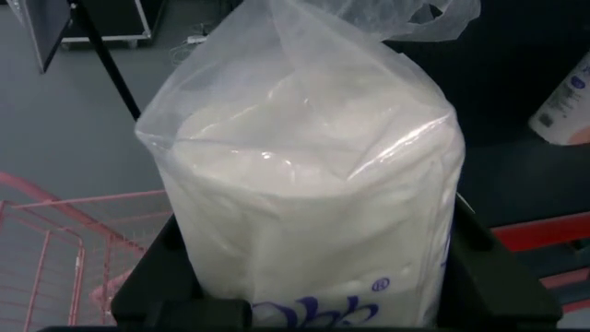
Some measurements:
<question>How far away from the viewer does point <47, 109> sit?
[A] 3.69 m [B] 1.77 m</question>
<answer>B</answer>
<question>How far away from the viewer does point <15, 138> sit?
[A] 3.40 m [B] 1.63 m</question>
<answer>B</answer>
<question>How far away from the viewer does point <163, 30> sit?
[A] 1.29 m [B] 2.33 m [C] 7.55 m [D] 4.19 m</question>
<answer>B</answer>
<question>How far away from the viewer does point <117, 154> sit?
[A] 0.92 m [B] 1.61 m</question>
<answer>B</answer>
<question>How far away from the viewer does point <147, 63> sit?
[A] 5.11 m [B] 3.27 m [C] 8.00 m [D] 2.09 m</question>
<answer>D</answer>
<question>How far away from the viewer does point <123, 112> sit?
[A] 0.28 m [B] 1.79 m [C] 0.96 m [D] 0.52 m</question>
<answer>B</answer>
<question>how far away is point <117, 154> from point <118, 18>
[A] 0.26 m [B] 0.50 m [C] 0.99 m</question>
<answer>C</answer>
